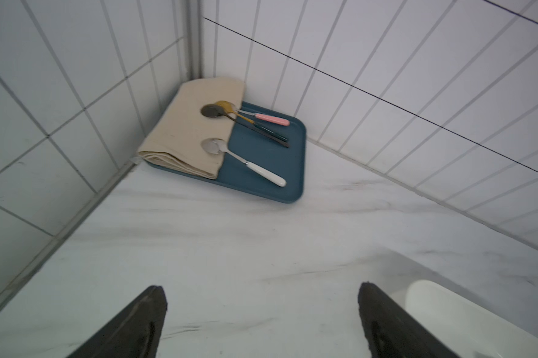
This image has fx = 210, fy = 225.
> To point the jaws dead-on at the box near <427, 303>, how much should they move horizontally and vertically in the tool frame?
In the gripper frame, pointing the fingers straight at the box near <427, 303> calls for a shift of 28.6 cm right and 23.8 cm down.
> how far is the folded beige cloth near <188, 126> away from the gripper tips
The folded beige cloth near <188, 126> lies roughly 36.6 cm from the fingertips.
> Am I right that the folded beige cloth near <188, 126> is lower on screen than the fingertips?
No.
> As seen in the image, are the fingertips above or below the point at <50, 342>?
The fingertips appear above the point at <50, 342> in the image.
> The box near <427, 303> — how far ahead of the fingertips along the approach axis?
Depth-wise, along the approach, the box near <427, 303> lies in front of the fingers by 14.7 cm.
